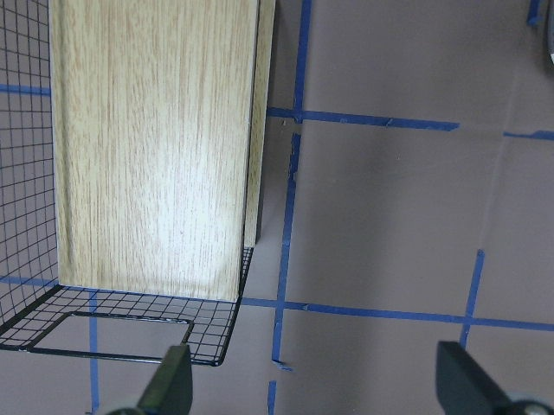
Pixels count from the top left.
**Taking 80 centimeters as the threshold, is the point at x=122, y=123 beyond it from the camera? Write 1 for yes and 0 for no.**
0

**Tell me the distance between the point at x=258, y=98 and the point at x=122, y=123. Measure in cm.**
About 16.6 centimeters.

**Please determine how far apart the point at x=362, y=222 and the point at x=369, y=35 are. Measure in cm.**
About 21.2 centimeters.

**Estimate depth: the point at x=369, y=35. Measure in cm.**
About 43.7 centimeters.

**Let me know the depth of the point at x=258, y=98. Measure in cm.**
About 43.8 centimeters.

